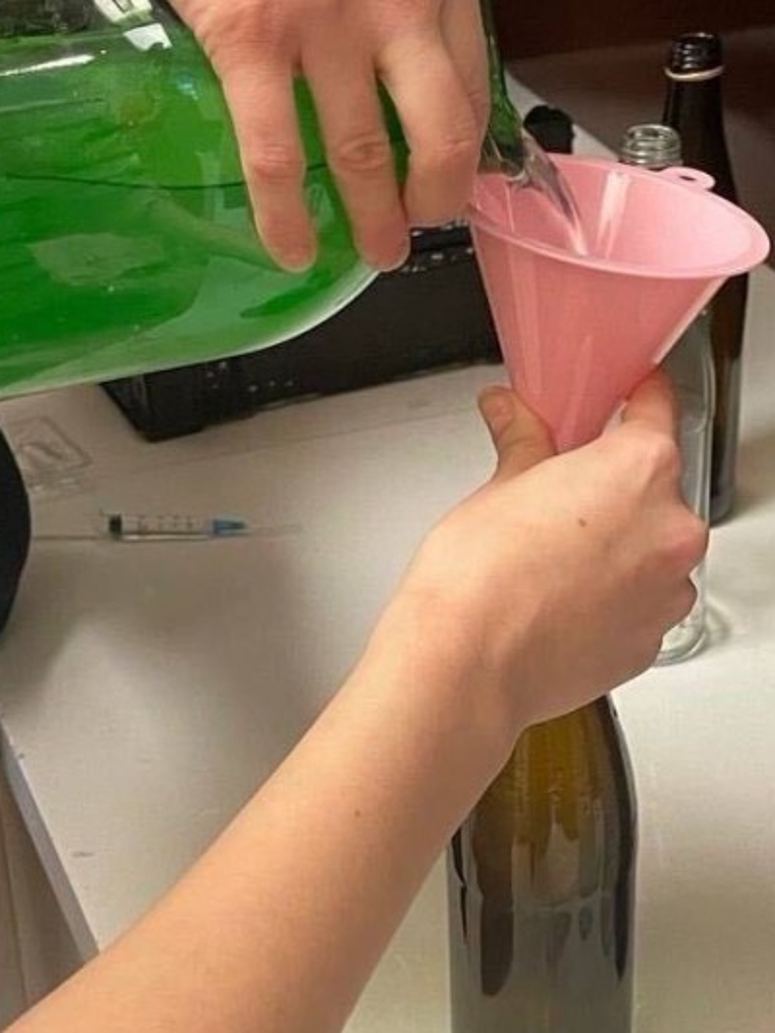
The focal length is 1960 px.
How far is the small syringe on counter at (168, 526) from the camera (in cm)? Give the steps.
Edges: (41, 528), (298, 528)
Real span ≈ 14.6 cm
Span in pixels = 298 - 41 = 257 px
Depth = focal length * real span / span in pixels = 1960 * 14.6 / 257 = 111.3 cm
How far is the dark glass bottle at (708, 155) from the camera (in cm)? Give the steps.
Edges: (684, 36), (733, 513)
Real span ≈ 27.3 cm
Span in pixels = sqrt((733 - 684)^2 + (513 - 36)^2) = 480 px
Depth = focal length * real span / span in pixels = 1960 * 27.3 / 480 = 111.5 cm
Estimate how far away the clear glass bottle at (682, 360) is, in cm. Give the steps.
Edges: (661, 124), (702, 650)
Real span ≈ 29.1 cm
Span in pixels = sqrt((702 - 661)^2 + (650 - 124)^2) = 528 px
Depth = focal length * real span / span in pixels = 1960 * 29.1 / 528 = 108.0 cm
